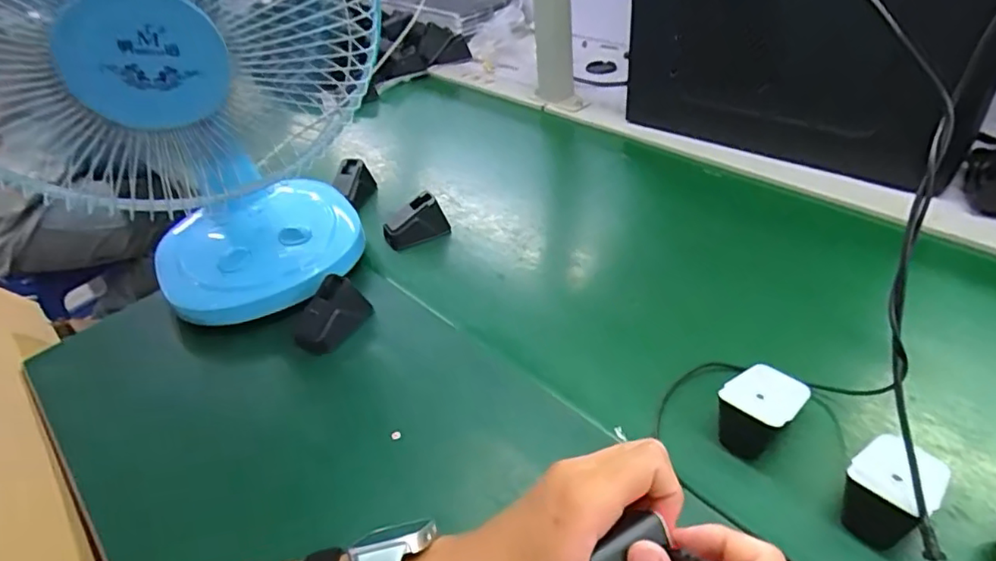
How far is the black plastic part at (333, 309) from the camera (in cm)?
54.9
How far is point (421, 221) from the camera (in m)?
0.651
